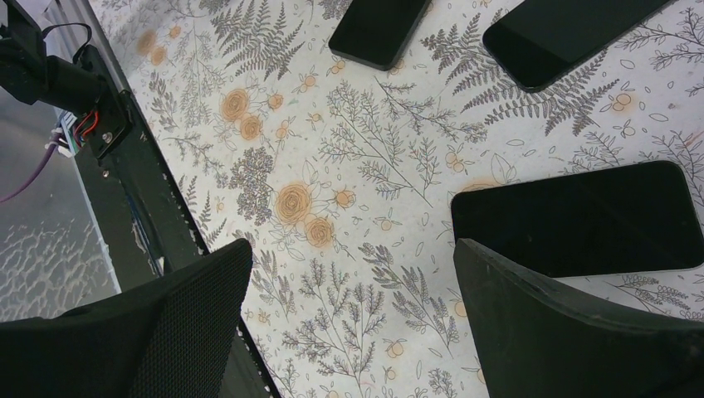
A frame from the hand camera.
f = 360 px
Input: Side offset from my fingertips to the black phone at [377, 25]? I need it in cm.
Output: right 2.1
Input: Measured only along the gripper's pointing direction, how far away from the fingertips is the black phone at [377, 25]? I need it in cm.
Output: 26.6
